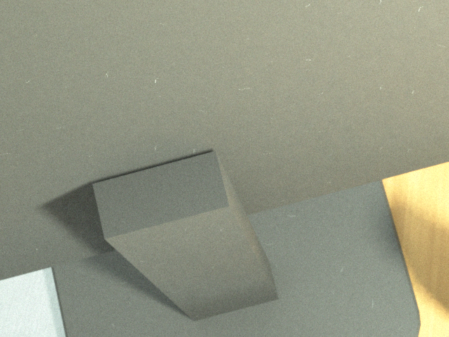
(1) Let me know whether the surface at (x=28, y=189) is farther from the camera than 1000 mm.
Solution: no
(2) Can you tell how far the surface at (x=304, y=222) is from the camera? In millimetres, please. No need to be exact.
Solution: 811 mm
(3) How far apart, point to point, are the surface at (x=10, y=175) and the surface at (x=82, y=84)? In millimetres, please. No need to be exact.
Solution: 92 mm
(4) How far into the scene is the surface at (x=161, y=112), counting from the camera? In millimetres, please. No need to be exact.
Solution: 487 mm
(5) Which one is closer up, the surface at (x=104, y=43) or the surface at (x=10, y=175)?
Solution: the surface at (x=104, y=43)
(6) Which object, the surface at (x=365, y=188) or the surface at (x=82, y=84), has more distance to the camera?
Solution: the surface at (x=365, y=188)
(7) how far apart the surface at (x=104, y=43) and the surface at (x=304, y=222)
In millimetres, please. No need to be exact.
Solution: 418 mm
(8) How long would a straight line from the surface at (x=161, y=112) to the surface at (x=28, y=189) be? In millimetres, please. No need to be exact.
Solution: 86 mm
